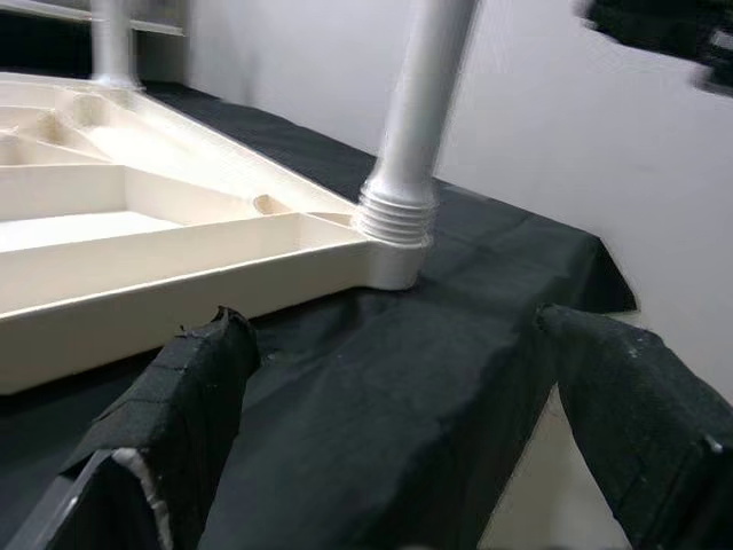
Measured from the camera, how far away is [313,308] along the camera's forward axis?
264 mm

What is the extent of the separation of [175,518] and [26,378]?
13.5cm

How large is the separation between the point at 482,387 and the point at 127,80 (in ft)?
1.799

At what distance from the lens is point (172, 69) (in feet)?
2.818

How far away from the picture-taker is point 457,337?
268 mm

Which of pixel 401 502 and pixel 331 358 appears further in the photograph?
pixel 331 358

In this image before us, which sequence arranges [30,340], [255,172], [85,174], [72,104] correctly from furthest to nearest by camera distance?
1. [72,104]
2. [255,172]
3. [85,174]
4. [30,340]

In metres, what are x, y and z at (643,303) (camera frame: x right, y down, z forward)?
(0.348, 0.036, 0.588)

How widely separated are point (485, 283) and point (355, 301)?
120 millimetres

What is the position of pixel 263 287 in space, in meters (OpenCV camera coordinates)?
(-0.054, 0.006, 0.239)

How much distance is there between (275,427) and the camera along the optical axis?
0.176 metres

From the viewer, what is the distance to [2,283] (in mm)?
181

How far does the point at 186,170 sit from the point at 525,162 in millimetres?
423

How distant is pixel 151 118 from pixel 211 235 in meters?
0.323

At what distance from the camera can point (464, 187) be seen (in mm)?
659

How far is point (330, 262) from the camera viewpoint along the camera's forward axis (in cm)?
27.1

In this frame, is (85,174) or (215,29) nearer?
(85,174)

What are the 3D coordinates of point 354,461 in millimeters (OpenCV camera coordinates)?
(-5, 68, 170)

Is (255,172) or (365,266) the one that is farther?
(255,172)

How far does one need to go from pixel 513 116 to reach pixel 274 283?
1.566ft

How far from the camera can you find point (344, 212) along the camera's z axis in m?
0.345

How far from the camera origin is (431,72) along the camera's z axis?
26.4 centimetres

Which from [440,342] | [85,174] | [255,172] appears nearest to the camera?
[440,342]
